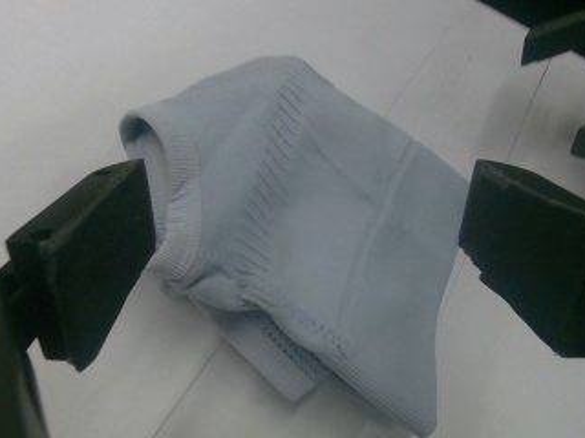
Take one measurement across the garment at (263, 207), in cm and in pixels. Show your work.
Real size ≈ 17.5 cm
Edge pixels: (131, 113), (434, 328)
Size in the image = sqrt((434 - 131)^2 + (328 - 113)^2) = 372 px
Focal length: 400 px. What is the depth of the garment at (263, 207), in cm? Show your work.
Depth = focal length * real size / size in the image = 400 * 17.5 / 372 = 18.8 cm
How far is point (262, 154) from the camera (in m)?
0.181
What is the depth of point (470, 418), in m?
0.200
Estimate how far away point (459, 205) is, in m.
0.236
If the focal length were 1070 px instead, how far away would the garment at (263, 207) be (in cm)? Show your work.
Depth = focal length * real size / size in the image = 1070 * 17.5 / 372 = 50.3 cm
